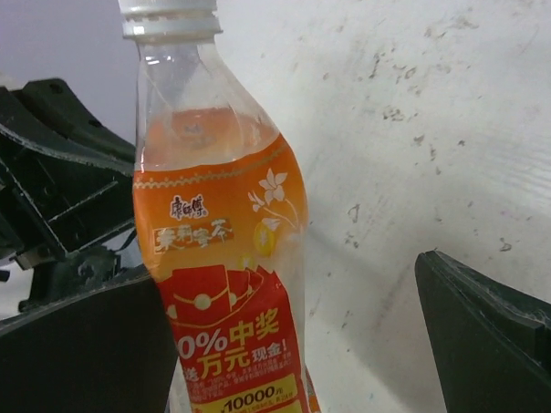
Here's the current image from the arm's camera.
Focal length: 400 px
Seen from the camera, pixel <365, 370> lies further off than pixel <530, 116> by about 5.5 centimetres.
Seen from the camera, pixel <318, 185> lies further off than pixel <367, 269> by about 6.2 centimetres.
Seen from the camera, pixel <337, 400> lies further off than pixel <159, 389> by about 15.7 centimetres.
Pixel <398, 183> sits 27.2 centimetres from the camera.
